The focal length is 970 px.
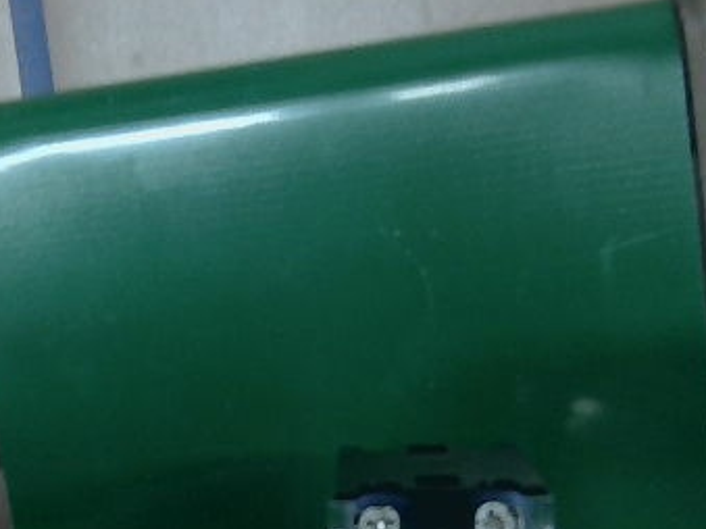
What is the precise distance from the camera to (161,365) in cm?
19.9

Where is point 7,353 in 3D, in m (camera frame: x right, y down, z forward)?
(-0.073, 0.019, 0.204)

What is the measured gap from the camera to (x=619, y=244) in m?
0.182

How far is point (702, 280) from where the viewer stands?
18.0 cm

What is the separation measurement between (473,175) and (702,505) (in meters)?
0.077

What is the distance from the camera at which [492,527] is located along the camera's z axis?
0.449 ft

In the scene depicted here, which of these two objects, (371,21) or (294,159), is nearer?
(294,159)

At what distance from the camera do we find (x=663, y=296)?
0.182 metres

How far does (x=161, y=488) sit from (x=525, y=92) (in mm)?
109

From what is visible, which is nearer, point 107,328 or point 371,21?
point 107,328

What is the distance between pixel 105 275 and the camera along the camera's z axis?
0.199 metres

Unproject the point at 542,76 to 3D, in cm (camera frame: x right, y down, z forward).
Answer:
(3.5, -3.5, 18.3)

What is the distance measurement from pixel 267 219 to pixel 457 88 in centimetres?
4.5

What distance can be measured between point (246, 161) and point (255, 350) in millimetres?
38

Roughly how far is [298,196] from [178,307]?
0.111 feet

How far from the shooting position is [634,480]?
0.186m

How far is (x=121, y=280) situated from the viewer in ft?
0.652

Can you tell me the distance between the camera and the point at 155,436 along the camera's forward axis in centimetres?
20.1

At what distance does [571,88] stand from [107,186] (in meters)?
0.094

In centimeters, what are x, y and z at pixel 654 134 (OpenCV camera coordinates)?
(5.6, -2.4, 18.0)

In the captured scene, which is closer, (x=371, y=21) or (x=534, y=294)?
(x=534, y=294)
